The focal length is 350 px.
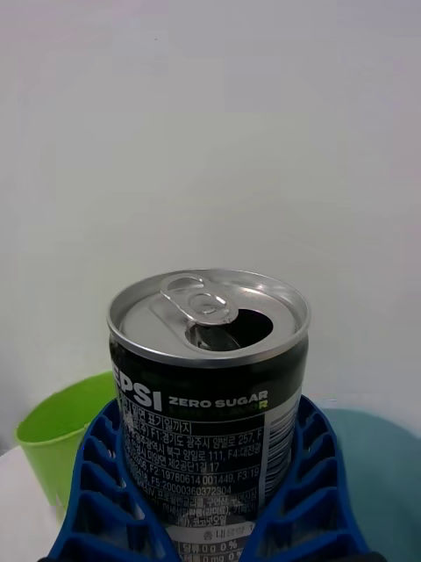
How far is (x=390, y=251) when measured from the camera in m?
0.252

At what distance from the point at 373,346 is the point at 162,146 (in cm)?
27.1

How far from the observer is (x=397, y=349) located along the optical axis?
0.879 feet

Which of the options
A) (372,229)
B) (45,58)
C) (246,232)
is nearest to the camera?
(372,229)

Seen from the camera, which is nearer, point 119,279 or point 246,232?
point 246,232

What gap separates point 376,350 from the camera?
0.278 metres

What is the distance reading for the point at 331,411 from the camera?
0.960 feet

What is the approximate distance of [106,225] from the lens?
1.430 feet

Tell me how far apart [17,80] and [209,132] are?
318mm

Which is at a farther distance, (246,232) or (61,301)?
(61,301)

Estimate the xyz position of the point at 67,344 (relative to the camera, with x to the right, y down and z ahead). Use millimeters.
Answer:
(-236, 104, 584)

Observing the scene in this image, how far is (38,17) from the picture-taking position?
15.78 inches

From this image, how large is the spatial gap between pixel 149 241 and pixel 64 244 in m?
0.181

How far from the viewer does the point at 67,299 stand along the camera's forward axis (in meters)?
0.550

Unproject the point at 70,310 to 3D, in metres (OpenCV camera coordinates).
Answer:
(-0.219, 0.043, 0.554)

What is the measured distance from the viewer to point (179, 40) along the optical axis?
1.026 feet

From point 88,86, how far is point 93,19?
64 millimetres
